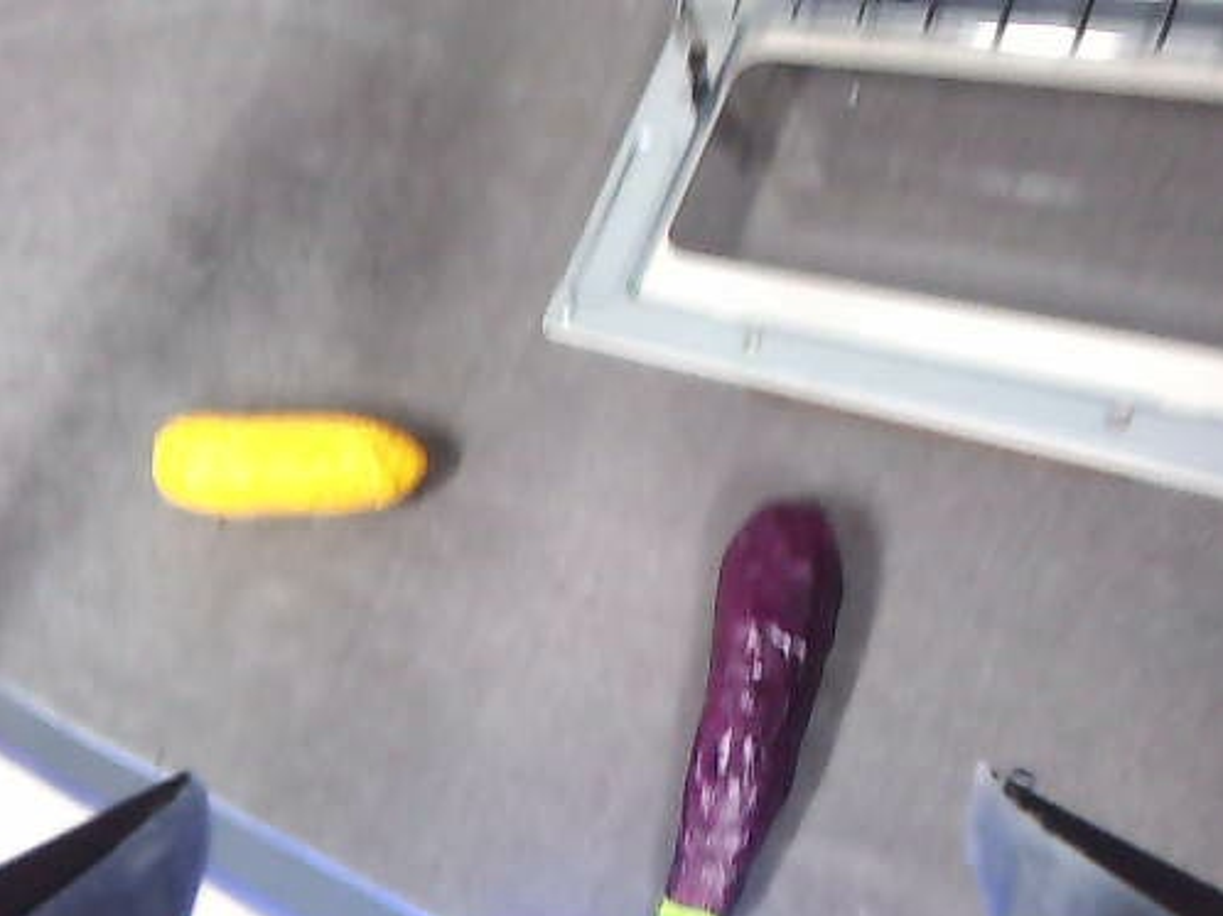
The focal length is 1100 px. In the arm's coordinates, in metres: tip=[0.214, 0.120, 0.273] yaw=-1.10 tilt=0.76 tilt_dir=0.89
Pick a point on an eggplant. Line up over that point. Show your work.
Eggplant: pixel (777, 590)
Spot straight below the gripper: (882, 894)
Error right in the picture ≈ -0.021 m
Error up in the picture ≈ 0.095 m
Picture right, in the arm's axes = (cos(yaw), sin(yaw)) = (cos(-1.10), sin(-1.10)) = (0.454, -0.891)
Picture up, in the arm's axes = (-sin(yaw), cos(yaw)) = (0.891, 0.454)
Move = error right × picture right + error up × picture up = -0.021 × (0.454, -0.891) + 0.095 × (0.891, 0.454) = (0.075, 0.062) m
New position = tip + move = (0.214, 0.120) + (0.075, 0.062) = (0.289, 0.182) m
Distance to move = √(0.075² + 0.062²) = 0.097 m
Lined up before the move (within 0.02 m)? 0.097 ≥ 0.02, so no
